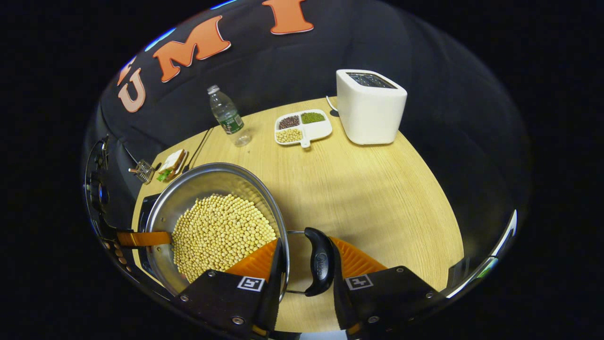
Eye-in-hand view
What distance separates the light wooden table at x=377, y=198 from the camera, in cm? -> 25.0
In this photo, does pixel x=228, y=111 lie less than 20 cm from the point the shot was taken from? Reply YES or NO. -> NO
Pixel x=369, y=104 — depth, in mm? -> 234
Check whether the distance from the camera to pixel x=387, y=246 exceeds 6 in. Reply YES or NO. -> YES
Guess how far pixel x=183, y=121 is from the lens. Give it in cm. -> 53.0
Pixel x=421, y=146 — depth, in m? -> 0.566
